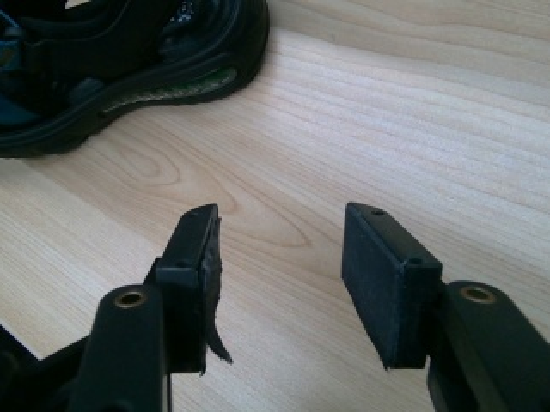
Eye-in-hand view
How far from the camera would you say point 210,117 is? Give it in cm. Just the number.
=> 20.1
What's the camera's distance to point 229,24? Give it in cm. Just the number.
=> 17.7
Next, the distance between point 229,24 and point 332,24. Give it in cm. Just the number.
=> 5.7
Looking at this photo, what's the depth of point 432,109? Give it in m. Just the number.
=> 0.176
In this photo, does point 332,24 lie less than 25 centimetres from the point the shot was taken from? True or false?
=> true
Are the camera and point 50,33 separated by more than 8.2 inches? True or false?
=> false
